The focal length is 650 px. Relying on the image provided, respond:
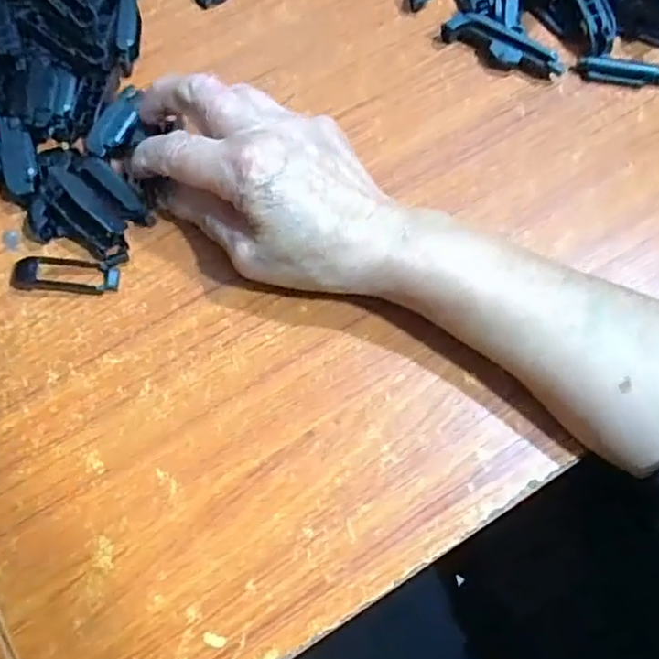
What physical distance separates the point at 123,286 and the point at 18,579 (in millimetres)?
156

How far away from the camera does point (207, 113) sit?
1.049ft

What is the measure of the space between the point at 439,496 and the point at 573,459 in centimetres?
7.1

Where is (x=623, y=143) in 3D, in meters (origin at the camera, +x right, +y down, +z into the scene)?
(0.175, -0.111, 0.391)

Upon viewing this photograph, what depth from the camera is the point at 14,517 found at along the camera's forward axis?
31.3 cm

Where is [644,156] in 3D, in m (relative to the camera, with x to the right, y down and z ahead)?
(0.186, -0.102, 0.388)

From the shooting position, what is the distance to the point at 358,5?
1.379 feet

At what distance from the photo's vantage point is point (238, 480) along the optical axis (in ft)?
1.055

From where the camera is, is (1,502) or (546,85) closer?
(1,502)

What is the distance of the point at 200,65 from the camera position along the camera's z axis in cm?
40.3

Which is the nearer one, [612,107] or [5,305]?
[5,305]

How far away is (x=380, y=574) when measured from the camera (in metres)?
0.307

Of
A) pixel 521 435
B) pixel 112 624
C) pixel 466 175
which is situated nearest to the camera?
pixel 112 624

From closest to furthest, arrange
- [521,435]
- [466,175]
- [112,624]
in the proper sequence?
[112,624] → [521,435] → [466,175]

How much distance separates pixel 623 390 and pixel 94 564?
0.260 metres

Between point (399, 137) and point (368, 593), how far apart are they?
254 mm

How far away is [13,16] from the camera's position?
1.236 feet

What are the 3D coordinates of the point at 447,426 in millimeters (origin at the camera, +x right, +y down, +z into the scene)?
(60, 50, 332)

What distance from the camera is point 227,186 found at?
0.306 metres

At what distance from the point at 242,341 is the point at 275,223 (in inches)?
2.81

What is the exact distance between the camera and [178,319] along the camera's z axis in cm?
34.9

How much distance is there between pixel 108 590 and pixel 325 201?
0.695 ft

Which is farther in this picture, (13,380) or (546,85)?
(546,85)
